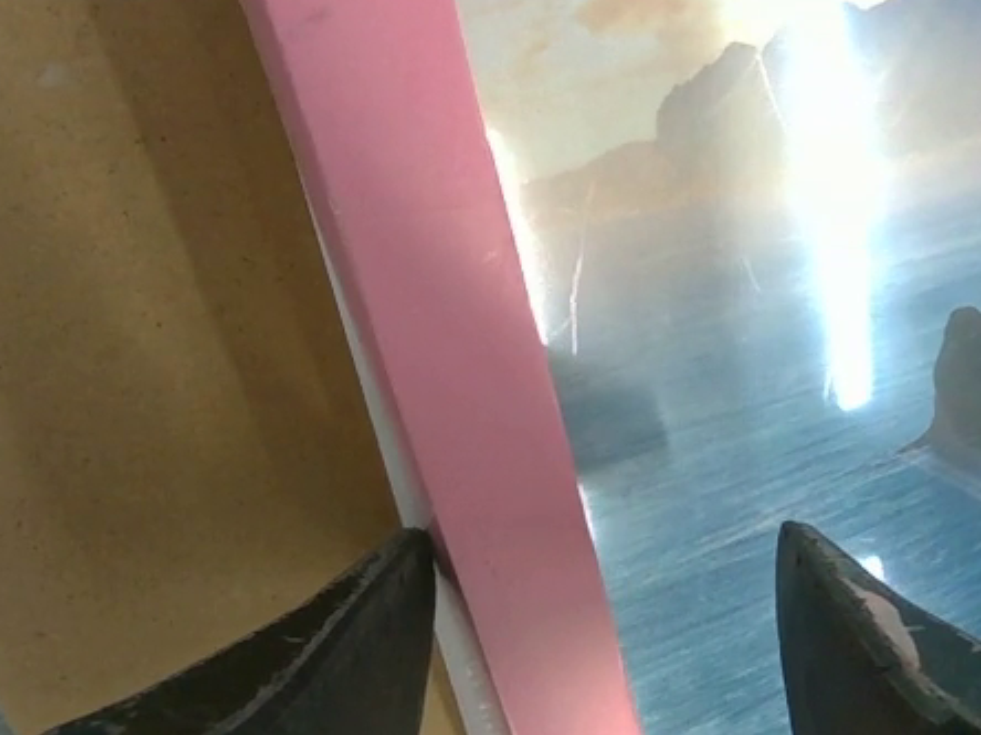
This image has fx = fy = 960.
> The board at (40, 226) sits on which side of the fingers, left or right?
Left.
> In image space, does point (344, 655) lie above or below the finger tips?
Below.
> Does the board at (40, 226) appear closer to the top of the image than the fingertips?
Yes.
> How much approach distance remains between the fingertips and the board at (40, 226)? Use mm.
13 millimetres.
